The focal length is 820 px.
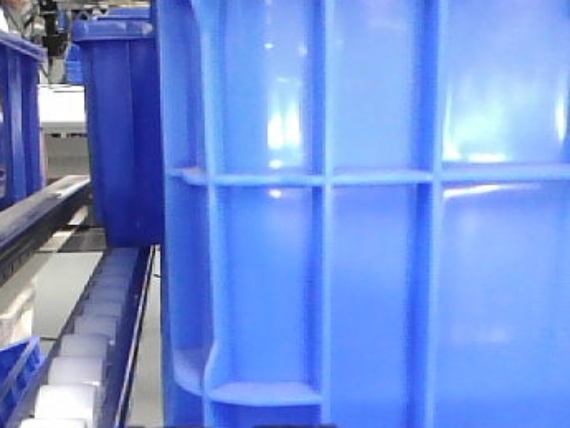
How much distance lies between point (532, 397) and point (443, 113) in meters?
0.09

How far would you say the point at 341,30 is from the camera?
213mm

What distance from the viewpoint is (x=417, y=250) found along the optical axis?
0.746 feet

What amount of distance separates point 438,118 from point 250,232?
0.190 feet

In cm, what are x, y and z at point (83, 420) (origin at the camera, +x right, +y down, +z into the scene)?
(-8.1, 8.3, 32.0)

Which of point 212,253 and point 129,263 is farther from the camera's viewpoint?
point 129,263

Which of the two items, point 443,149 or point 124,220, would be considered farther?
point 124,220

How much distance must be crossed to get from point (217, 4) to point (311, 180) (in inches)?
2.02

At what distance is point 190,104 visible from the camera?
22.5cm

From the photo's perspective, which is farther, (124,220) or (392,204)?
(124,220)

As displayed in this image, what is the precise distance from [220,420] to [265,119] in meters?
0.09

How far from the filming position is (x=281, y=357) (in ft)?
0.77

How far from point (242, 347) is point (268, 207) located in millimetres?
43

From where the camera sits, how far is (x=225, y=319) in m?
0.23

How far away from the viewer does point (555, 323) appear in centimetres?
24.2

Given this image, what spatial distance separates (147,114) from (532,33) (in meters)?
0.46

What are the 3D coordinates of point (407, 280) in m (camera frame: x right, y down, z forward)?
(0.034, 0.019, 0.230)

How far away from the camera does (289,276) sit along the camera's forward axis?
8.96 inches

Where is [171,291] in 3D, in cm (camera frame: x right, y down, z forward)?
(-3.5, 2.4, 25.2)

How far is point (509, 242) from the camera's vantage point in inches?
9.15

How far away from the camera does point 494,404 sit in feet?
0.80
